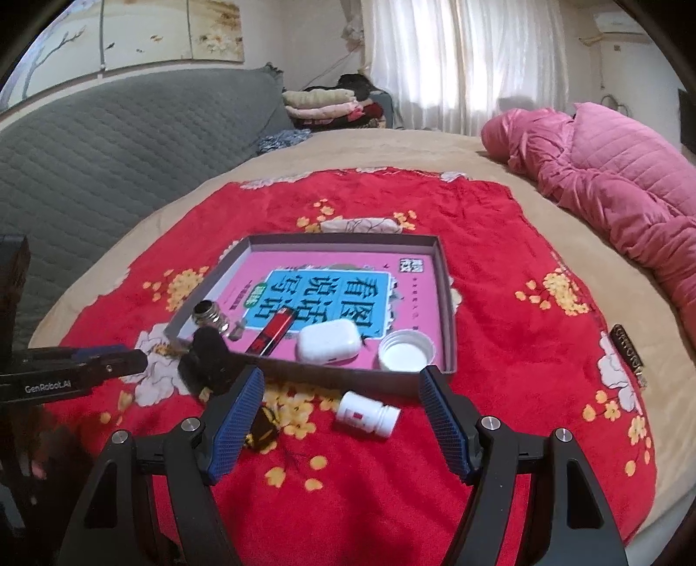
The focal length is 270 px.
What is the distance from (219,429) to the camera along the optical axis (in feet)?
0.234

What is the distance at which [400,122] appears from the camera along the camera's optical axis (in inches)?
87.93

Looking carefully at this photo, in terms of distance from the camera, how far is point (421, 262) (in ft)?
1.158

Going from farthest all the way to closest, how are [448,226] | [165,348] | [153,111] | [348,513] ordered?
[153,111], [448,226], [165,348], [348,513]

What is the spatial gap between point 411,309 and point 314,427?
16.1 centimetres

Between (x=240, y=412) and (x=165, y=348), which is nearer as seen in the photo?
(x=240, y=412)

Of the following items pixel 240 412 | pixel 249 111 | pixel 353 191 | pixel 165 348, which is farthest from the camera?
pixel 249 111

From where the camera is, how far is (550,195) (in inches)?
21.82

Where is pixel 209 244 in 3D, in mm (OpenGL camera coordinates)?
(-256, 106, -467)

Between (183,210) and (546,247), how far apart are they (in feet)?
2.974

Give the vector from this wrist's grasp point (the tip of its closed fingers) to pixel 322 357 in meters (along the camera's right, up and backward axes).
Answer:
(-0.019, -0.015, -0.106)

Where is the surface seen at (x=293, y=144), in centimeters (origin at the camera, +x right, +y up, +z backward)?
(-27.1, 84.8, -129.2)

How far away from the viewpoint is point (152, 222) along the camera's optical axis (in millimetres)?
632

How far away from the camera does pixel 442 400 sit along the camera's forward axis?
0.088 metres

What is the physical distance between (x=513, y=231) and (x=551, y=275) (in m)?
0.136

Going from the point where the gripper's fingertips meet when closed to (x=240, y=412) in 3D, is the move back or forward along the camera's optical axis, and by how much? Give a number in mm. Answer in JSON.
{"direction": "back", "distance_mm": 42}

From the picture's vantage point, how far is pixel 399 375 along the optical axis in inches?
7.81

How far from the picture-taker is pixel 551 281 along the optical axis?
0.294 m

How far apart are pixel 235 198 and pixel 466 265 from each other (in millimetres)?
583

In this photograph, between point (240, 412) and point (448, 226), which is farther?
point (448, 226)

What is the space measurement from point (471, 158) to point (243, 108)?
1.153 metres

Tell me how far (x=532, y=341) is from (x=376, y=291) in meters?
0.194

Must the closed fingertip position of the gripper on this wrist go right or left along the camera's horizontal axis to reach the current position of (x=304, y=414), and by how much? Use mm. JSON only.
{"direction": "left", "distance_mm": 34}

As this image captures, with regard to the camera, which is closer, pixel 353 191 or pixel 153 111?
pixel 353 191

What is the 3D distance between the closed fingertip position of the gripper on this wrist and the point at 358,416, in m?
0.082

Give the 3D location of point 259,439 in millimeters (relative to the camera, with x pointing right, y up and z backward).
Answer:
(-65, -109, -183)

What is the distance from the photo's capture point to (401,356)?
230mm
